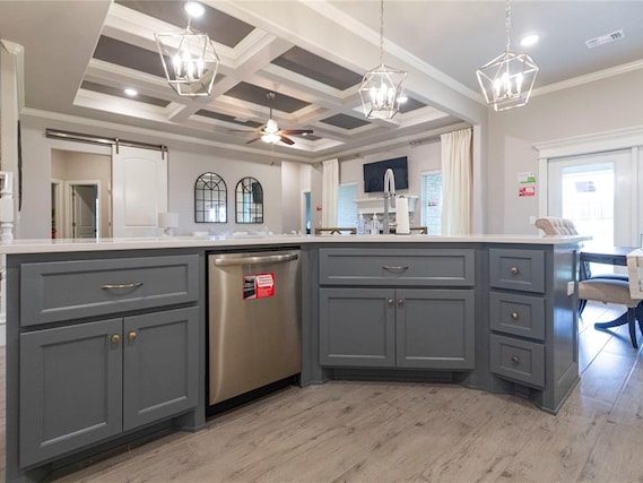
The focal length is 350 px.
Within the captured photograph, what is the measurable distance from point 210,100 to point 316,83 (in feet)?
4.70

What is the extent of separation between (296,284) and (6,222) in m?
2.52

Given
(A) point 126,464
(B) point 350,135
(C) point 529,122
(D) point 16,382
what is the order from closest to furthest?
1. (D) point 16,382
2. (A) point 126,464
3. (C) point 529,122
4. (B) point 350,135

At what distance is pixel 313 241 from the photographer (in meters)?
2.12

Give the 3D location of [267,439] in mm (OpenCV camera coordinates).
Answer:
(-253, 912, 1599)

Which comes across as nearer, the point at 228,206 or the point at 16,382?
the point at 16,382

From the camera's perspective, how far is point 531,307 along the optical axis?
6.29ft

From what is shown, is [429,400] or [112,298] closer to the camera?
[112,298]

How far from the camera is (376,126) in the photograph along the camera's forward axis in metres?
6.12

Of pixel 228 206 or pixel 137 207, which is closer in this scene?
pixel 137 207

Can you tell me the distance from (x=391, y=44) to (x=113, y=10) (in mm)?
2684

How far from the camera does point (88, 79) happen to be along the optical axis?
409 centimetres

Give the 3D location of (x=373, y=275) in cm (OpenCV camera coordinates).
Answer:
(31, 20, 211)

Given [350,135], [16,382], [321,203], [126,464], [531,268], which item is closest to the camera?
[16,382]

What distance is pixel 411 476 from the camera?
137 centimetres

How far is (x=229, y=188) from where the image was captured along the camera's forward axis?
22.8 ft

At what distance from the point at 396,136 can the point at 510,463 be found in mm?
5875

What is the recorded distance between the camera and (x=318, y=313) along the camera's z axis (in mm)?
2148

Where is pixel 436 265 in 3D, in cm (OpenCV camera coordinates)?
(68, 14, 209)

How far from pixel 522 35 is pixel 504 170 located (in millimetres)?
1991

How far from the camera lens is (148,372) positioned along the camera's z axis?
1.47m

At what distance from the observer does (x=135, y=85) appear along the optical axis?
4.09 metres

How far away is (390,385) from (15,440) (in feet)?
5.97
